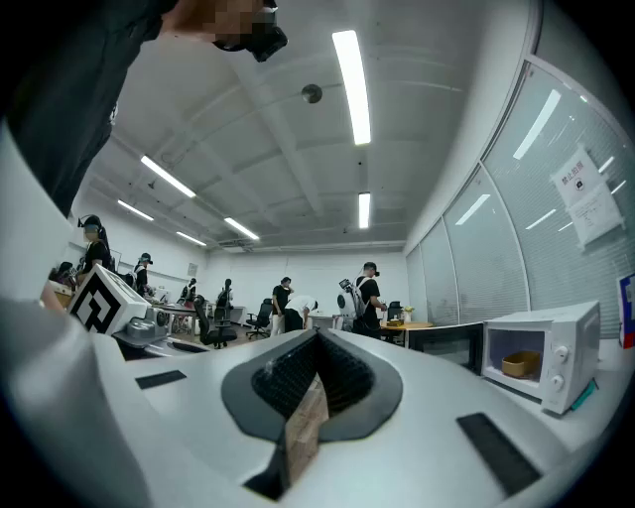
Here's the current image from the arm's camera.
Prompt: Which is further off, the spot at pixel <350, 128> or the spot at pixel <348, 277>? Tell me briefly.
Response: The farther one is the spot at pixel <348, 277>.

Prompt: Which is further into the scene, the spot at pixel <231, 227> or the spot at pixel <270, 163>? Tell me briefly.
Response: The spot at pixel <231, 227> is further away.

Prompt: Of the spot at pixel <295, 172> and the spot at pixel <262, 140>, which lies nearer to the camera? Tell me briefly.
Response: I'd say the spot at pixel <262, 140>.

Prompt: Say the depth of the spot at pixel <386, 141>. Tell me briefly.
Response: Depth: 2.03 m.

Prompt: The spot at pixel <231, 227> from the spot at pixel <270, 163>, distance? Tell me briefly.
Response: Roughly 2.92 m in a straight line.

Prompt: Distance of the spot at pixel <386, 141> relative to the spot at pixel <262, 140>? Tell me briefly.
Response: It comes to 2.14 m.

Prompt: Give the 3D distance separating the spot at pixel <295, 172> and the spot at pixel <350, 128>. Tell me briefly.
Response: About 1.36 m, straight-line.

